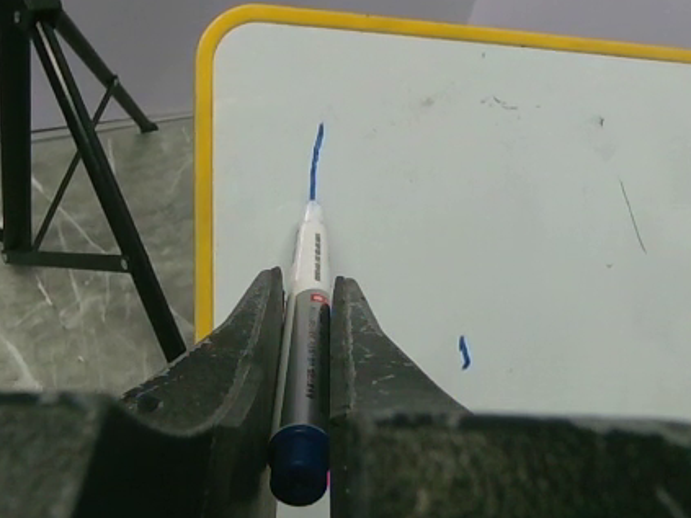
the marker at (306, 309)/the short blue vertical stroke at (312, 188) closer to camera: the marker
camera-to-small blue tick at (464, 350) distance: 25 centimetres
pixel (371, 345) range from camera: 10 centimetres
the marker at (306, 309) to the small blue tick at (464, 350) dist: 14 centimetres
